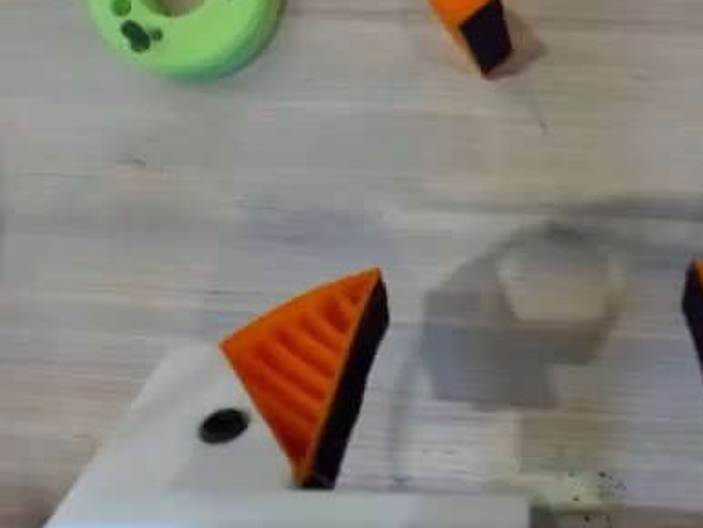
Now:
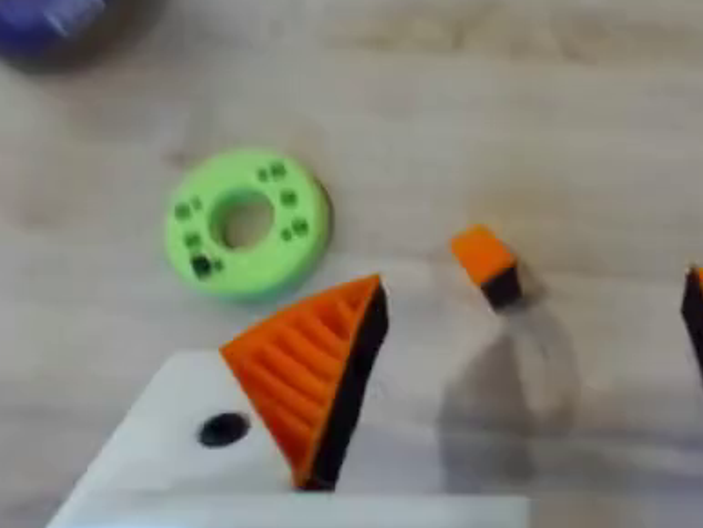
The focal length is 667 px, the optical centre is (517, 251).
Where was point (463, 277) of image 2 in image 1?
[440, 31]
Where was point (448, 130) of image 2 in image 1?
out of view
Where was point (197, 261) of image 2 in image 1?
[131, 31]
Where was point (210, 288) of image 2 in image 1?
[149, 63]
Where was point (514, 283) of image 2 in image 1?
[504, 37]
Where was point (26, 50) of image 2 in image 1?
out of view
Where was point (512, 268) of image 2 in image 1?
[497, 8]
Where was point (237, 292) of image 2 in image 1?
[181, 68]
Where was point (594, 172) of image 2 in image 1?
out of view
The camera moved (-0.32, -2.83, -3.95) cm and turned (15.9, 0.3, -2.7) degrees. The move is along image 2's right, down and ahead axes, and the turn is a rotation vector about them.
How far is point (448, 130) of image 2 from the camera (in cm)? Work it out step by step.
Match in image 1: out of view, so can't triangulate
Depth by eye: about 40.4 cm
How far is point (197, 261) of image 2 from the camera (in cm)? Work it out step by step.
Match in image 1: (131, 31)
Lens distortion: small
Without the rotation = (131, 31) rotated by (-15.9, -0.3, 2.7) degrees = (153, 206)
Parallax in y = 206 - 261 = -55 px
Pixels from centre = 206 - 251 = -45 px
Depth = (focal length * move down - pixels from centre * move ahead) / parallax = (667 * (-2.83) - (-45) * (-3.95)) / (-55) = (-1887.61 - 177.75) / (-55) = -2065.36 / (-55) = 37.6 cm
